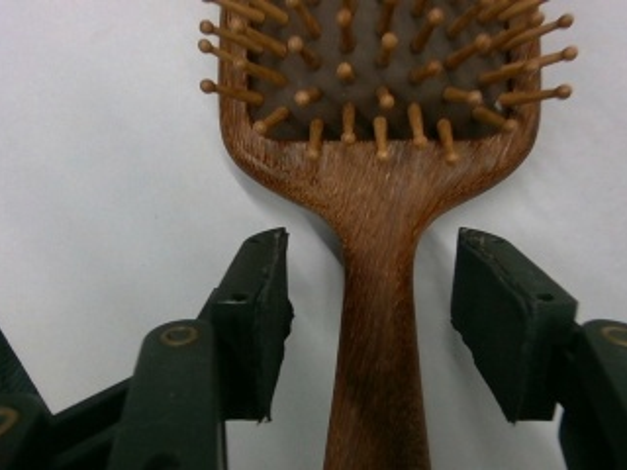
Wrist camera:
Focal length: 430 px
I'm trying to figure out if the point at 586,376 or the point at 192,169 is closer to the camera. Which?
The point at 586,376
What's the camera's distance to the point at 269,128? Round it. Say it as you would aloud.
Ten centimetres
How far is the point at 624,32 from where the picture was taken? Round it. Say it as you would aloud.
Twelve centimetres
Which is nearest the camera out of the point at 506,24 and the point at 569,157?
The point at 506,24
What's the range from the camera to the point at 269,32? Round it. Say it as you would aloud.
Nine centimetres
